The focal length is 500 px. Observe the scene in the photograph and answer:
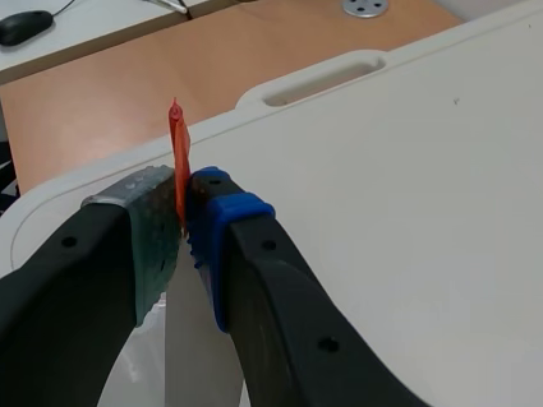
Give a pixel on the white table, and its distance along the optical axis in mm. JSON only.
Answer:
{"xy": [429, 190], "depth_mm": 321}

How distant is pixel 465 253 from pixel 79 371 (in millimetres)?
254

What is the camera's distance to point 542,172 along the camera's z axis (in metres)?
0.326

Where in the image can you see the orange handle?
(178, 155)

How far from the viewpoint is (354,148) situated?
34.3 cm

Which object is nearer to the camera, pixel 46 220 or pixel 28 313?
pixel 28 313

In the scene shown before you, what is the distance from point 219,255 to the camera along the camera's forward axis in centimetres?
10.4

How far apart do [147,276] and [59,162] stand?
0.577 meters

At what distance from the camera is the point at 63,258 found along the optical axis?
0.082 meters

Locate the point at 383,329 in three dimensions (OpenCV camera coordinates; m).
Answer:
(0.058, 0.066, 0.272)

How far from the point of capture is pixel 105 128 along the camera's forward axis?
66.3 cm

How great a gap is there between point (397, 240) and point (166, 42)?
592mm

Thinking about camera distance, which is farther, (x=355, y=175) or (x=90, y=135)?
(x=90, y=135)

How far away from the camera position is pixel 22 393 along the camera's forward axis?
6.9cm

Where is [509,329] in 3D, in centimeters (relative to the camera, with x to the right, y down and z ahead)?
(12.2, 6.5, 26.9)

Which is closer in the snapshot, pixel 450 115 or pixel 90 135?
pixel 450 115

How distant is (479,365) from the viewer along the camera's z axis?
10.20 inches

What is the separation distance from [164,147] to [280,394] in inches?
11.52

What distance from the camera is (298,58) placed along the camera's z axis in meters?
0.728
